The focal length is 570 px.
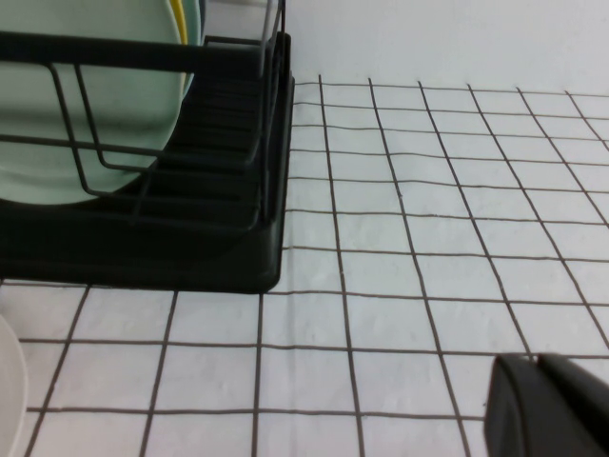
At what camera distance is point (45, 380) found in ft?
1.014

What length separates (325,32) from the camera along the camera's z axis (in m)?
0.582

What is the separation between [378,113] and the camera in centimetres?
56.0

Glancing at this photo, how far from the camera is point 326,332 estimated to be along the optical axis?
13.66 inches

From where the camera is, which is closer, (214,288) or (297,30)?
(214,288)

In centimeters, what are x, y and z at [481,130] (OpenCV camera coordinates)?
(17.6, -9.9, 54.9)

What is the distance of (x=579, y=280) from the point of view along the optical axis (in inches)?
15.81

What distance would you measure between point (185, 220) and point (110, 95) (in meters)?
0.090

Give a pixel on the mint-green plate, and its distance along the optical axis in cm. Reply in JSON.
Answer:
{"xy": [96, 95], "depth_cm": 35.5}

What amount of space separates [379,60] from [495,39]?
0.118 metres

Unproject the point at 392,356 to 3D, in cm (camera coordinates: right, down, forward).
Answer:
(5.6, 7.1, 33.7)

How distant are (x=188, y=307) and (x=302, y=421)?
100 millimetres

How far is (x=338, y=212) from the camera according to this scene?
1.427ft

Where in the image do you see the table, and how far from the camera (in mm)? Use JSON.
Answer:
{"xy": [428, 239], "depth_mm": 419}

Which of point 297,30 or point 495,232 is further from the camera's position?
point 297,30

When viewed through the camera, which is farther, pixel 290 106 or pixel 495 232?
pixel 290 106

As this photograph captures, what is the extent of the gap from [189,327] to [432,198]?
0.736ft

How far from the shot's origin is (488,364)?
35.3 cm

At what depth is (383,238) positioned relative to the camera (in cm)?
41.6
